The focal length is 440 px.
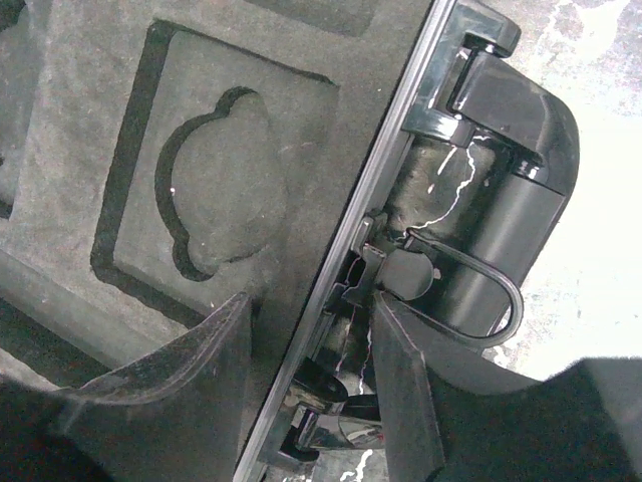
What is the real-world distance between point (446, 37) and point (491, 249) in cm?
6.8

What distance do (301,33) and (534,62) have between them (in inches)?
3.31

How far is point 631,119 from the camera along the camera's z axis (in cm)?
14.6

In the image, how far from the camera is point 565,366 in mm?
163

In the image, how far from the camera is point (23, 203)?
0.17 meters

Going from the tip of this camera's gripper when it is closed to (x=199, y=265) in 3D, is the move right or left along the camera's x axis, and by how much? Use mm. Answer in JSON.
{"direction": "left", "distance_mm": 44}

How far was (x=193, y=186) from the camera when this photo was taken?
6.43 inches

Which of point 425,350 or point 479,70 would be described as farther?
point 479,70

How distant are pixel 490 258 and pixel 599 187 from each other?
49mm

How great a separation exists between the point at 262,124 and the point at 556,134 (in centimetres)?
9.5

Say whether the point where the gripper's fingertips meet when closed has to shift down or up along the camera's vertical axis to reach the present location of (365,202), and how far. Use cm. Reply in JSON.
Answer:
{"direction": "up", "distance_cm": 3.2}

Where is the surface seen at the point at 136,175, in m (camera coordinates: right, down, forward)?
(-0.069, -0.025, 0.163)

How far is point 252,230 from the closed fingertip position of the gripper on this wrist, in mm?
33

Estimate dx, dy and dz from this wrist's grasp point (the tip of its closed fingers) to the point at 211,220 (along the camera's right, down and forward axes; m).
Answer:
(-0.038, -0.028, 0.014)

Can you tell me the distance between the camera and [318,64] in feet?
0.42

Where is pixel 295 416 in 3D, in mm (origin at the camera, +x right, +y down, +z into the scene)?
(-9, 64, 157)

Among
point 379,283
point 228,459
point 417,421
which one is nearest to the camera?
point 417,421

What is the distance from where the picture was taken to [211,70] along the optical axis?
0.15m

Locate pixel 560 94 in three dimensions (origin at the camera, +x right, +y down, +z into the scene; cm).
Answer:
(8.3, -5.1, 15.2)

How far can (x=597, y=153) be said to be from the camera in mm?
151

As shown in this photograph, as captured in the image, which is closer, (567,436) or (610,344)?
(567,436)

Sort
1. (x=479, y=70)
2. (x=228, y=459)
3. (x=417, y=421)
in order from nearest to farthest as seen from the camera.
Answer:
1. (x=417, y=421)
2. (x=228, y=459)
3. (x=479, y=70)

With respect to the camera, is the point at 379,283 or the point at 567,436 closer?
the point at 567,436

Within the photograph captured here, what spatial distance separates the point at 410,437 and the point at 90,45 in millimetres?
158

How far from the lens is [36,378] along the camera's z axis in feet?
0.61

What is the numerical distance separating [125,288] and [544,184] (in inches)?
5.99

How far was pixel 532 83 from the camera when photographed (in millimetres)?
127
